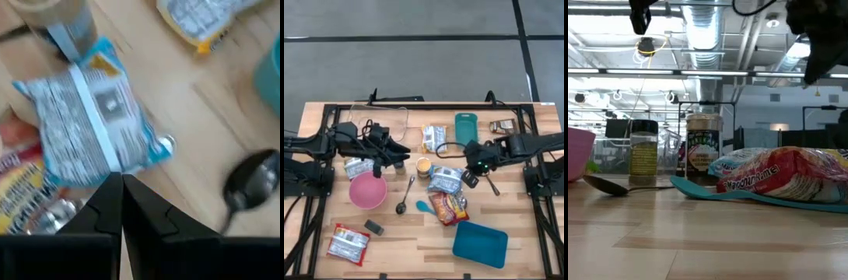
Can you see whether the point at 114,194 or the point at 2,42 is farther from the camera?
point at 2,42

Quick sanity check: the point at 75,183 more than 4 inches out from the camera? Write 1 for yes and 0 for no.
1

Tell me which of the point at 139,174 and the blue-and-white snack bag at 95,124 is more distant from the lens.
point at 139,174

